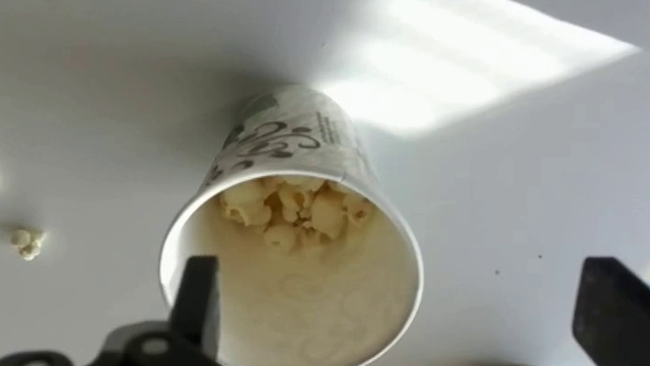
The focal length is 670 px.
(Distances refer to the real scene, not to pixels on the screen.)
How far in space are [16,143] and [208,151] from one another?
0.311 ft

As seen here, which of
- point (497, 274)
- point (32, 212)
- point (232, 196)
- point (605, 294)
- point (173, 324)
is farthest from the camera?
point (497, 274)

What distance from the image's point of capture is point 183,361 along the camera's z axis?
109 mm

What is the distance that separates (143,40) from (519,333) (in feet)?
0.86

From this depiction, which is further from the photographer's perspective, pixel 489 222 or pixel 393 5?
pixel 489 222

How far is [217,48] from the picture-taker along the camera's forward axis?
11.83 inches

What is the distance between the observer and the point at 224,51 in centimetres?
30.1

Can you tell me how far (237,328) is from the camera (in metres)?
0.25

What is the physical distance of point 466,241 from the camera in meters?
0.36

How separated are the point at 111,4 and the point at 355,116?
0.399 ft

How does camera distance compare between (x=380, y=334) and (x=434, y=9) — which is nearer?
(x=380, y=334)

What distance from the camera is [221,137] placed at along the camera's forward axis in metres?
0.32

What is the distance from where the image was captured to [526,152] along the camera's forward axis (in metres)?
0.33

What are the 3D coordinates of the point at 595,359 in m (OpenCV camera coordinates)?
(0.062, 0.041, 0.157)

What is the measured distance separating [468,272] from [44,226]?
230mm

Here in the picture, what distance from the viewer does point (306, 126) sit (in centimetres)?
25.2

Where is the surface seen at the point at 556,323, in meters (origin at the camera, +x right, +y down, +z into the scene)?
(0.131, 0.081, 0.389)
